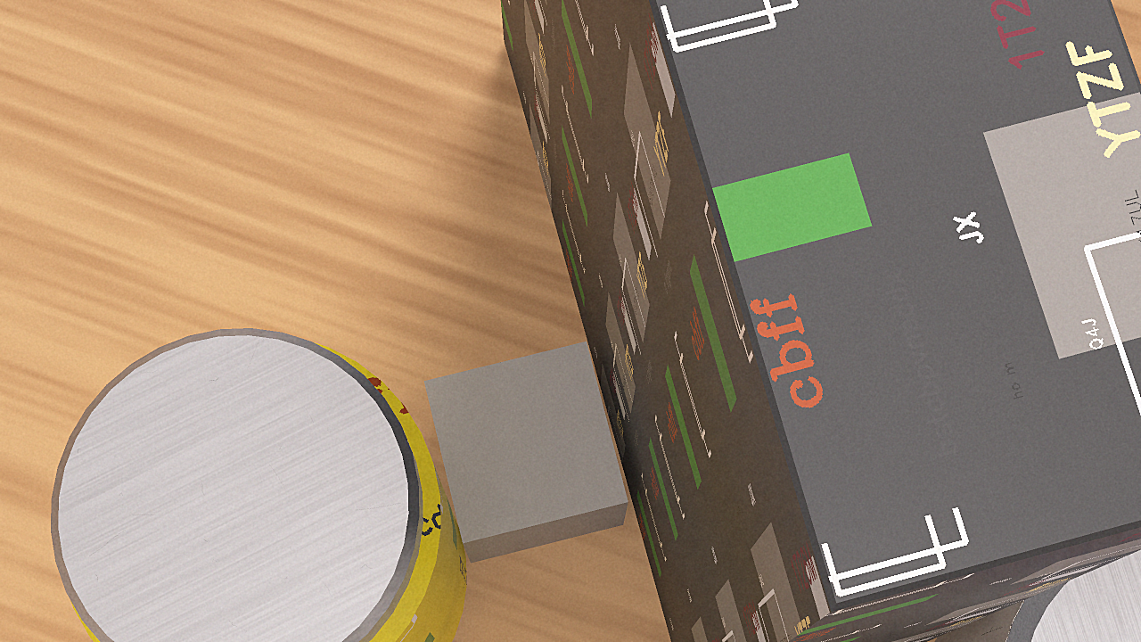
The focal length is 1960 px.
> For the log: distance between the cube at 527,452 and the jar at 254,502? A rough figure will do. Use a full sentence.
The real-world distance between the cube at 527,452 and the jar at 254,502 is approximately 11 cm.
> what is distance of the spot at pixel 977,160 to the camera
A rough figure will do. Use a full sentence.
The scene depth at the spot at pixel 977,160 is 25 cm.
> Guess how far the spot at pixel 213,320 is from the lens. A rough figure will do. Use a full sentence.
Relative to the camera, the spot at pixel 213,320 sits at a depth of 54 cm.
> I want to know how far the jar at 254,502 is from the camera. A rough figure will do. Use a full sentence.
The camera's distance to the jar at 254,502 comes out to 39 cm.
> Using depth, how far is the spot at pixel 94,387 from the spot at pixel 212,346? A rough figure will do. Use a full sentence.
Measured in 3D, the distance from the spot at pixel 94,387 to the spot at pixel 212,346 is 15 cm.
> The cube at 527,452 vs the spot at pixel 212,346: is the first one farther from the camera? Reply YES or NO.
YES.
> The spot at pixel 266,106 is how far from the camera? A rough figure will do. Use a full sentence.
The distance between the lens and the spot at pixel 266,106 is 55 cm.
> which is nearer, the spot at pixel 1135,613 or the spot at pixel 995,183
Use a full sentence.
Of the spot at pixel 1135,613 and the spot at pixel 995,183, the lower depth value goes to the spot at pixel 995,183.
